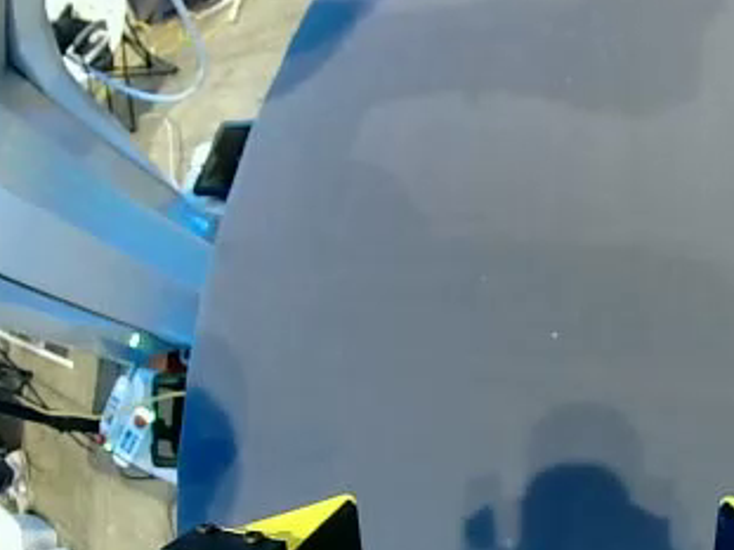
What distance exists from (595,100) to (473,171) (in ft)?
0.370

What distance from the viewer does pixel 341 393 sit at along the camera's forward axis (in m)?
0.348

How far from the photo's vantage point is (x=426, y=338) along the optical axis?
1.092 feet

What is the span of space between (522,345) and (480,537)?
0.418ft

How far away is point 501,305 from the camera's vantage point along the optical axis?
31.8cm

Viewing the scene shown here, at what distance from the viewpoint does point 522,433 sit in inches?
11.23

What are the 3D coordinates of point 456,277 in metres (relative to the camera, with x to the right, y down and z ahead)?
(0.062, 0.002, 0.338)

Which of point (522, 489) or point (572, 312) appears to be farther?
point (572, 312)

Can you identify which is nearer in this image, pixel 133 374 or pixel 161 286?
pixel 161 286

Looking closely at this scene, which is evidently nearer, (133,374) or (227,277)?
(227,277)

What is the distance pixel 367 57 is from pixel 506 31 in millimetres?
134

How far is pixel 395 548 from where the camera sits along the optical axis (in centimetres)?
29.6

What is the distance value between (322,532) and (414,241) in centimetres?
28.3

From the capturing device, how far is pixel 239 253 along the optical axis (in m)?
0.433

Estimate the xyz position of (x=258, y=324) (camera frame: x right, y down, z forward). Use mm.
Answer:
(-90, 38, 399)

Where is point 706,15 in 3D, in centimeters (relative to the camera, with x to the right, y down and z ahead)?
(27.9, -25.1, 32.8)

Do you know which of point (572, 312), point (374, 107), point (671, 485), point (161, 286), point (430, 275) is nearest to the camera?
point (671, 485)

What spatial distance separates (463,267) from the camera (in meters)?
0.338

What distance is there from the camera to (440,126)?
1.277ft

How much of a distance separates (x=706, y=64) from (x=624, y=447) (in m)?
0.315

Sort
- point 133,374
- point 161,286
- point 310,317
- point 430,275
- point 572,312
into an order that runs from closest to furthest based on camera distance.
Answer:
point 572,312
point 430,275
point 310,317
point 161,286
point 133,374

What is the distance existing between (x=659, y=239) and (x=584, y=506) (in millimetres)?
183

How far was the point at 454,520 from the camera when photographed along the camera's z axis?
28.6cm
